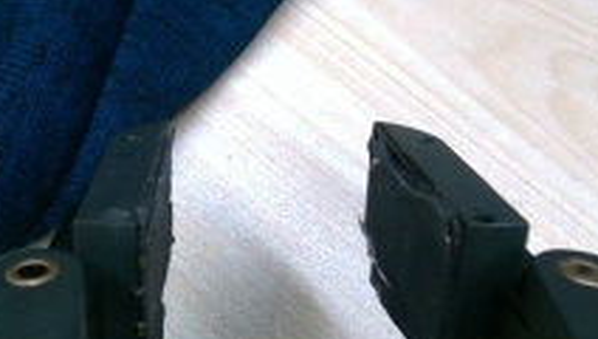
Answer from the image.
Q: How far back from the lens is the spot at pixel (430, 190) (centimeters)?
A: 8.2
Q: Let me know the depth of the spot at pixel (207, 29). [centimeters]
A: 14.8
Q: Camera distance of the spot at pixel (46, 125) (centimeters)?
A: 11.1
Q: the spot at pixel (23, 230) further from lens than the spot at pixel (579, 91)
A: no
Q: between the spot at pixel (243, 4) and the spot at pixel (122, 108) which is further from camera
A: spot at pixel (243, 4)
